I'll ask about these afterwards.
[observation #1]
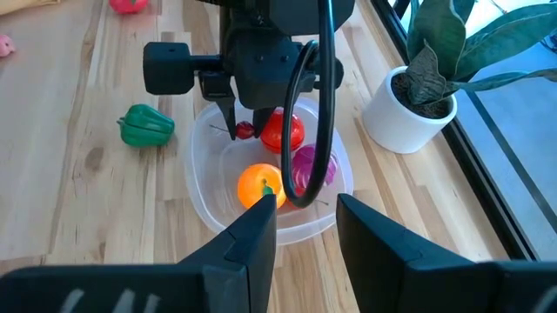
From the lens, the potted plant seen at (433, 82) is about 30.3 centimetres away.
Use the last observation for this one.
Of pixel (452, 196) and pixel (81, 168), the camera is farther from pixel (452, 196).
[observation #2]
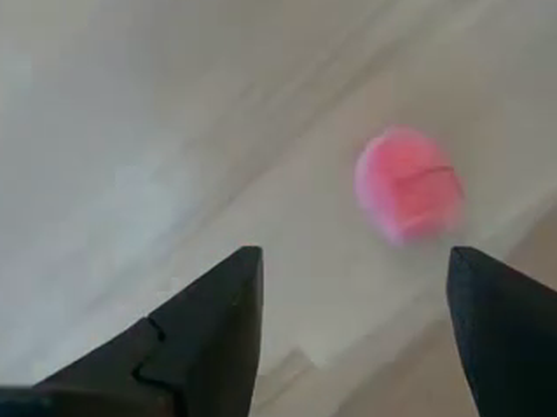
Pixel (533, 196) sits 18.9 centimetres from the camera.
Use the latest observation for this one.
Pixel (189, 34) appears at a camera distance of 18.0 centimetres.
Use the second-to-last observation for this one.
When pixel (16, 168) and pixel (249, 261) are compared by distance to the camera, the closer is pixel (249, 261).
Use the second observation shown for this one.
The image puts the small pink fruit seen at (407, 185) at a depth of 18.2 centimetres.
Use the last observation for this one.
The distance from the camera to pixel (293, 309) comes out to 21.1 centimetres.
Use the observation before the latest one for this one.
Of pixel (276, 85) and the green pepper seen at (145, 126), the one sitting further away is the green pepper seen at (145, 126).
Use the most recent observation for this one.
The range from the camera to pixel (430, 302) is 20.8 centimetres.
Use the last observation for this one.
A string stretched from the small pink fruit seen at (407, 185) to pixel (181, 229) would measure 8.0 centimetres.
